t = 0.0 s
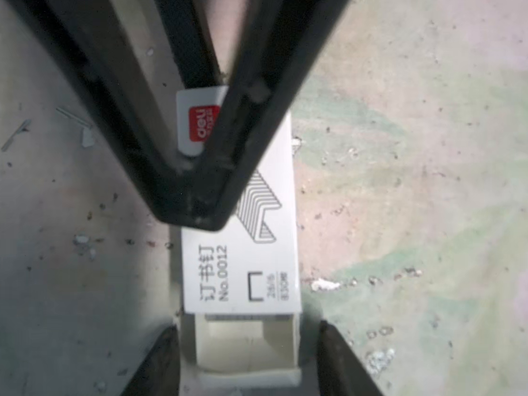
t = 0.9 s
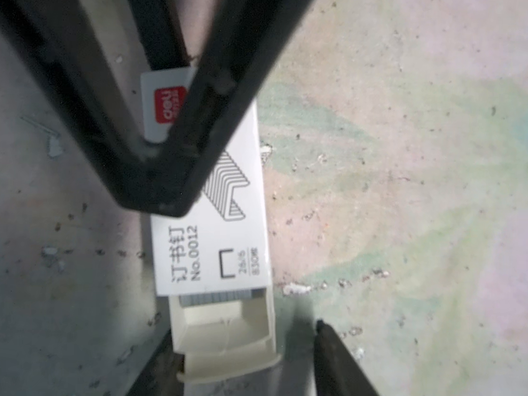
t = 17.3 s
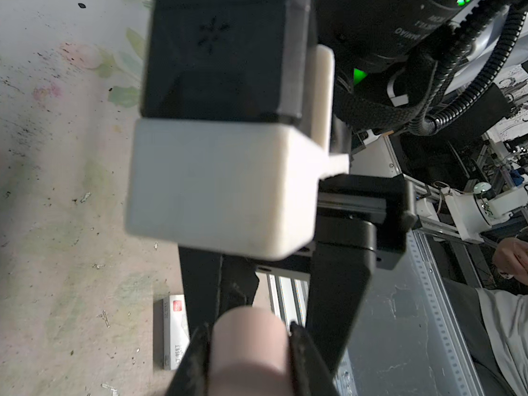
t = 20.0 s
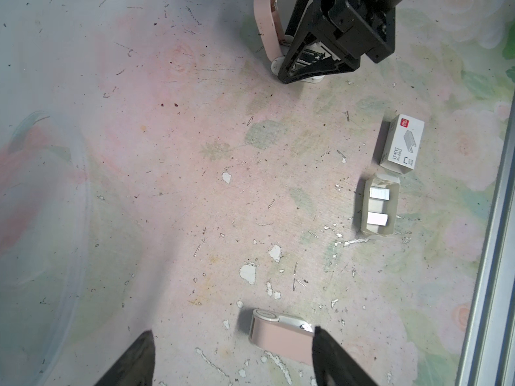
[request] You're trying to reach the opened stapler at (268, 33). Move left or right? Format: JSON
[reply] {"value": "right"}
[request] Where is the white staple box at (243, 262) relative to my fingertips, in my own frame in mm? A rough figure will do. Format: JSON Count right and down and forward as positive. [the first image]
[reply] {"right_mm": 0, "down_mm": -29, "forward_mm": -2}
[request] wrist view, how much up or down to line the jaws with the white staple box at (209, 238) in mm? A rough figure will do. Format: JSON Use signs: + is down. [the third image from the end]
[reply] {"down_mm": -34}
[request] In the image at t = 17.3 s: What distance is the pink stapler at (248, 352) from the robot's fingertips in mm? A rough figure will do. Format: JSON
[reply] {"value_mm": 22}
